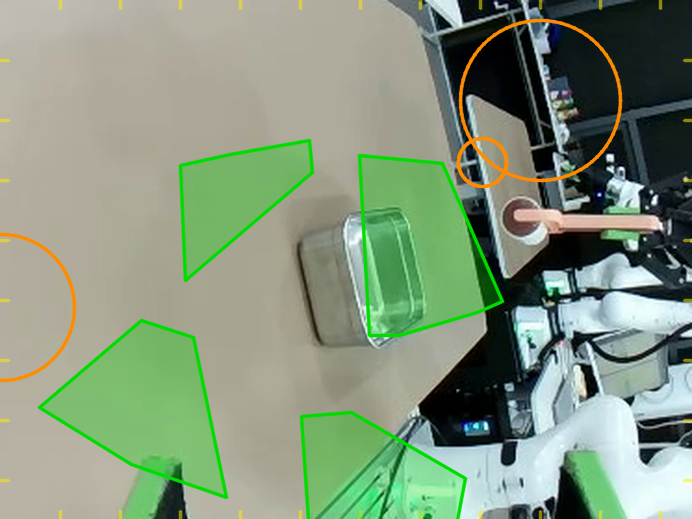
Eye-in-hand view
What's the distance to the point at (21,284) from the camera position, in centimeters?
33.4
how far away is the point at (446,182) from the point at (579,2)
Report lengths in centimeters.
382.6
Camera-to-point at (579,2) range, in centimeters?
428.4
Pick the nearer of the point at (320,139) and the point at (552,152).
point at (320,139)
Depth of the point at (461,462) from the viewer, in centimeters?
107.2
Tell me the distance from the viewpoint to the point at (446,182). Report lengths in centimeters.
116.0
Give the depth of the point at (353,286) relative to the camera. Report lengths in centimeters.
58.8
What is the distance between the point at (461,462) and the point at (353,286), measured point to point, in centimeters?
60.5
